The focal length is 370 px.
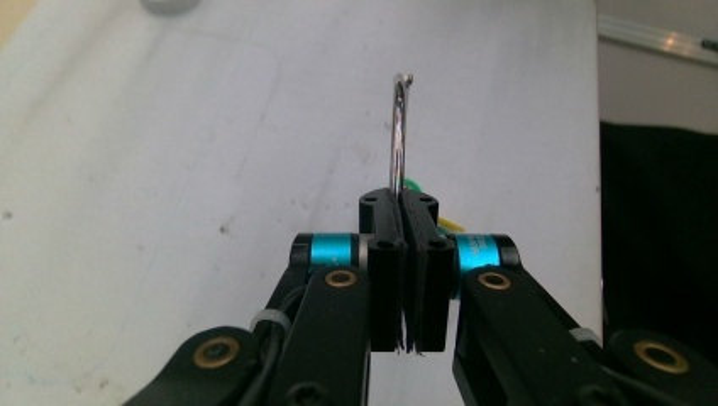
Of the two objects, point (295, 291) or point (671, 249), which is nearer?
point (295, 291)

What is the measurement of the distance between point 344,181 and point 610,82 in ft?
4.229

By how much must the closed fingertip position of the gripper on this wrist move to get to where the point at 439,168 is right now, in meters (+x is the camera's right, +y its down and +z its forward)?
(0.051, -0.034, 0.165)

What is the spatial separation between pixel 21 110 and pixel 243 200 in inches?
7.96

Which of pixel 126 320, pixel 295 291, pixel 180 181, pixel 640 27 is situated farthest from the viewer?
pixel 640 27

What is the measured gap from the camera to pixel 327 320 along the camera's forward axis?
0.062 m

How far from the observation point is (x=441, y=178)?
27.5 cm

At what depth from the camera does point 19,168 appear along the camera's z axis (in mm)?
275

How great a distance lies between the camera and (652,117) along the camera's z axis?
1.142m

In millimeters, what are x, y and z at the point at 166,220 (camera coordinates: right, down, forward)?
(-137, 13, 262)

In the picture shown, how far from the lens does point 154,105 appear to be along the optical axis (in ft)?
0.973

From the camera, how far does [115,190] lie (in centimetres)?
26.9

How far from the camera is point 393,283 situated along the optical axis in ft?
0.273

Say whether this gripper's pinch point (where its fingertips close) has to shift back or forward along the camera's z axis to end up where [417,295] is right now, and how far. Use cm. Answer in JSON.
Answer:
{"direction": "back", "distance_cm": 3.0}

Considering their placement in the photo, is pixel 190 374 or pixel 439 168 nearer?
pixel 190 374

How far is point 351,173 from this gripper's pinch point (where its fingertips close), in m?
0.166

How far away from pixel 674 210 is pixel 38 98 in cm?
58.8

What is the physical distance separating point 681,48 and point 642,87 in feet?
0.710

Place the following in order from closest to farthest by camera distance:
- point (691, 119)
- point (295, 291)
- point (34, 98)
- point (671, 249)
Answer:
1. point (295, 291)
2. point (34, 98)
3. point (671, 249)
4. point (691, 119)

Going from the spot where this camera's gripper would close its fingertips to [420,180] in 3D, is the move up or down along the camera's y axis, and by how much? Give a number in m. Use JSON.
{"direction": "up", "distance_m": 0.024}

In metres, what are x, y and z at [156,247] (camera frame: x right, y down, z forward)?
(-0.141, 0.031, 0.254)

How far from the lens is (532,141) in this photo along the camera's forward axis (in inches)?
11.34

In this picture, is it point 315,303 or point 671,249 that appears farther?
point 671,249

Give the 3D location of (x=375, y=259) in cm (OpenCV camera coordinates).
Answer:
(0.4, 1.3, 8.3)

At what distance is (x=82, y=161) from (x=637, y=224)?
1.658ft

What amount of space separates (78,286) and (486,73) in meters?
0.347

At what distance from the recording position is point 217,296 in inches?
9.55
